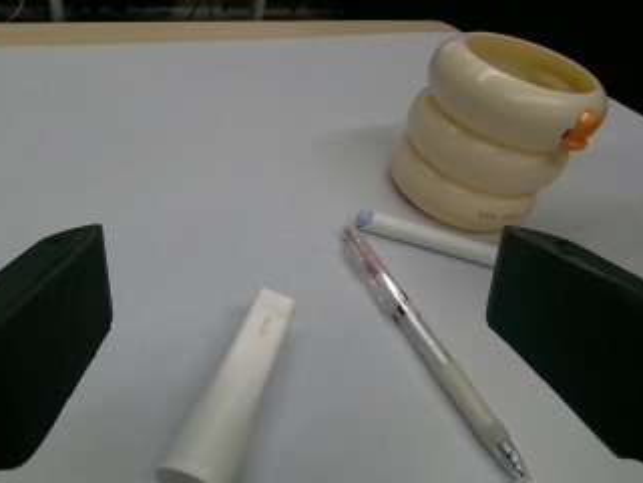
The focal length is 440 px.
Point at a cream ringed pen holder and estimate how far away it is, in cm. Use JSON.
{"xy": [507, 111], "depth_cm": 22.9}
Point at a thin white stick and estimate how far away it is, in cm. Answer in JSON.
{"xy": [471, 250], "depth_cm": 26.5}
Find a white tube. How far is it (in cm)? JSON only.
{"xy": [203, 457], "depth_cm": 14.2}
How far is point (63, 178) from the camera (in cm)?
25.4
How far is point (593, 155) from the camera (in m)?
0.413
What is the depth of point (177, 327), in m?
0.200
